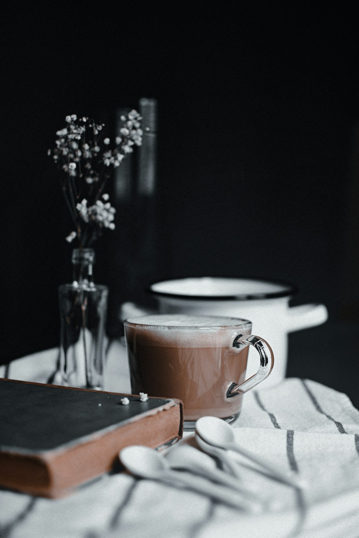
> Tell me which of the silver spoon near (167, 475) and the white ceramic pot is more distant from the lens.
the white ceramic pot
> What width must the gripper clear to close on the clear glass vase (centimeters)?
4.2 centimetres
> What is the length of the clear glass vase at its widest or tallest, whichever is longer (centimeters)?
13.1 centimetres
